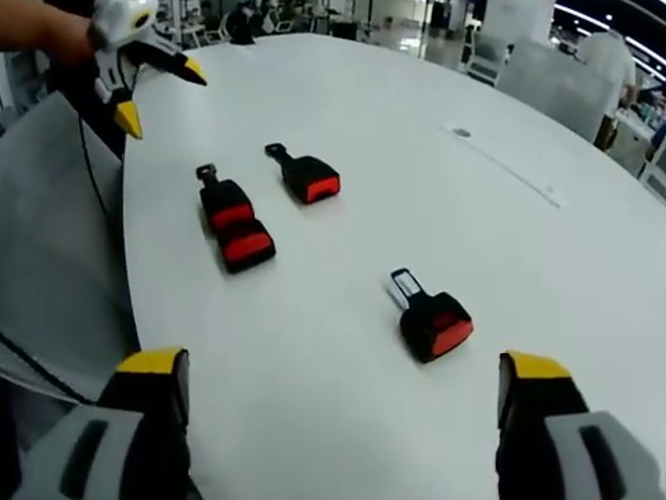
Straight-line distance, the surface at [479, 389] to the surface at [172, 305]: 28 cm.
The surface at [172, 305] appears at a camera distance of 24 cm.
The estimated depth of the surface at [479, 389] from the camera is 20 cm.
The surface at [517, 68] appears at a camera distance of 81 cm.
The actual distance between the surface at [495, 96] and the surface at [517, 68] is close to 22 cm.
